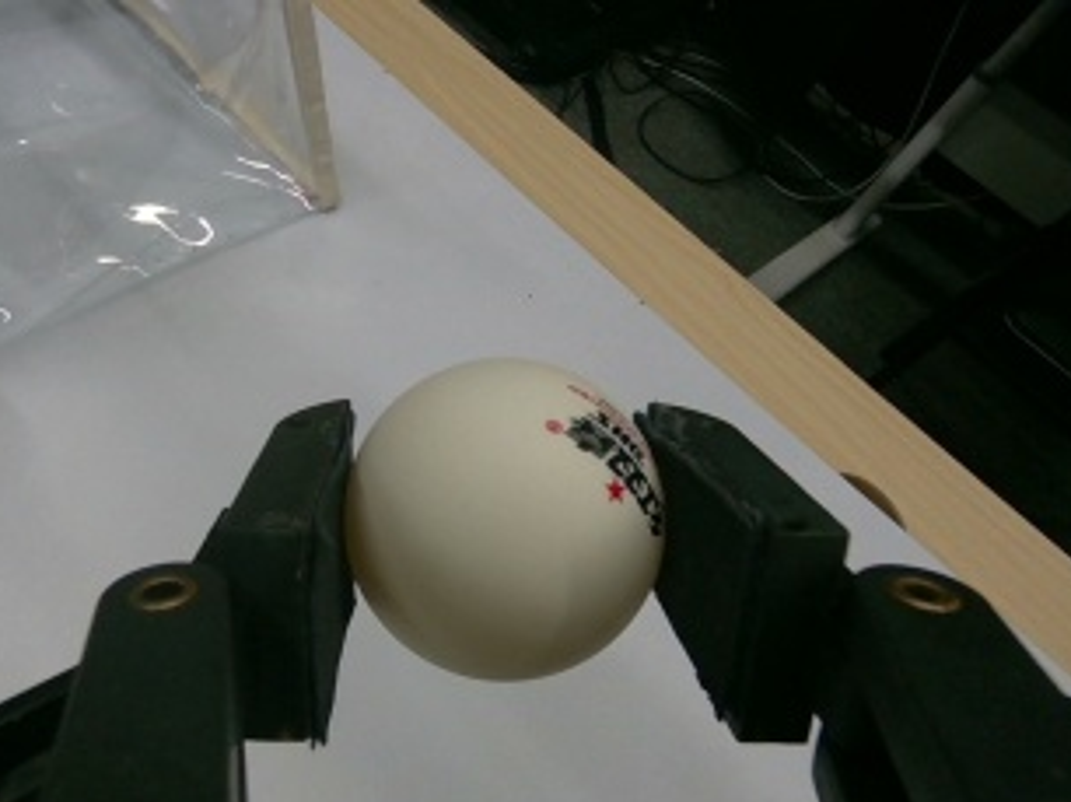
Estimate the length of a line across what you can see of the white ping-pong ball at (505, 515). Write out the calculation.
True size ≈ 3.7 cm
Opposite edges: (505, 358), (505, 677)
Size in pixels = 677 − 358 = 319 px
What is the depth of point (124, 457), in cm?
26.9
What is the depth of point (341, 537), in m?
0.087
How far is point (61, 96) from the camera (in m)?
0.359
